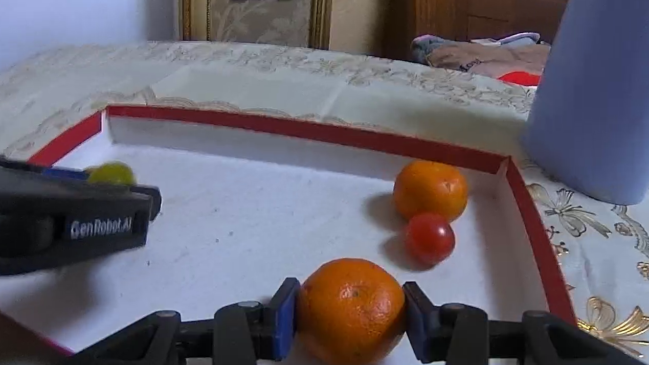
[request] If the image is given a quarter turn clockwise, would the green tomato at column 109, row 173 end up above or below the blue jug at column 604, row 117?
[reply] above
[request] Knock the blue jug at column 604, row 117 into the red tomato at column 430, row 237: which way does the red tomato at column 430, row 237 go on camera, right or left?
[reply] left
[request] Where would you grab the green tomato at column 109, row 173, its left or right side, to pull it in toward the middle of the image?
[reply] right
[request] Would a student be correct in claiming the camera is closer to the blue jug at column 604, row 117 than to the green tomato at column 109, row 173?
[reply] no
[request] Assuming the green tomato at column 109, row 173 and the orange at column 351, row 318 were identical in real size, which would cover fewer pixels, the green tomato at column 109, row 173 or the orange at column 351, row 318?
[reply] the green tomato
